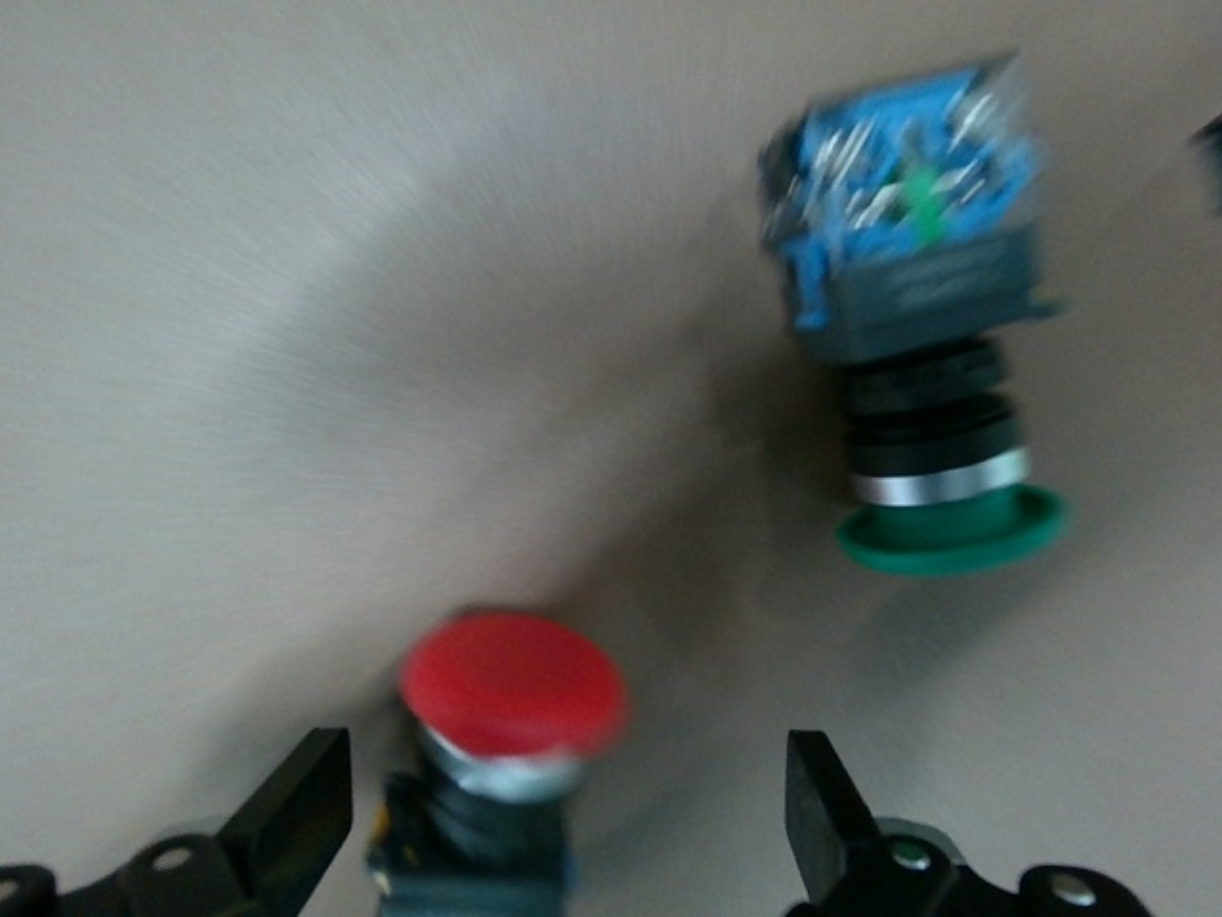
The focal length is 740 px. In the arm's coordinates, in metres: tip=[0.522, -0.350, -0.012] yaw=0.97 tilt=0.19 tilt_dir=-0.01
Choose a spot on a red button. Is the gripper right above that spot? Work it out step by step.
Red button: pixel (506, 682)
Where the gripper would land: (570, 746)
Error right in the picture: about -0.012 m
Error up in the picture: about 0.030 m
Picture right, in the arm's axes = (cos(yaw), sin(yaw)) = (cos(0.97), sin(0.97)) = (0.565, 0.825)
Picture up, in the arm's axes = (-sin(yaw), cos(yaw)) = (-0.825, 0.565)
Move = error right * picture right + error up * picture up = -0.012 * (0.565, 0.825) + 0.030 * (-0.825, 0.565) = (-0.032, 0.007) m
New position = tip + move = (0.522, -0.350) + (-0.032, 0.007) = (0.490, -0.343) m
Distance to move = sqrt((-0.032)^2 + 0.007^2) = 0.033 m
Lined up (within 0.02 m)? 0.033 >= 0.02, so no
